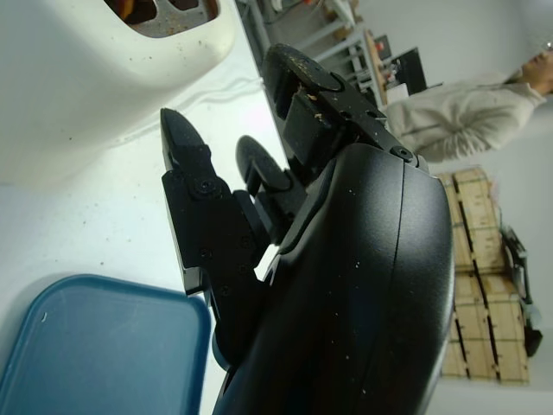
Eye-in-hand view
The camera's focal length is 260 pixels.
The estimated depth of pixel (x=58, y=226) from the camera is 19.6 cm.
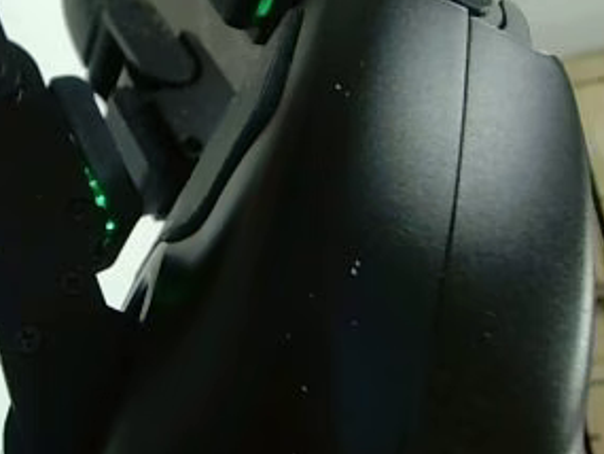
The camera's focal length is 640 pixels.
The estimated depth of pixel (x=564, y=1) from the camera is 246.8 cm.
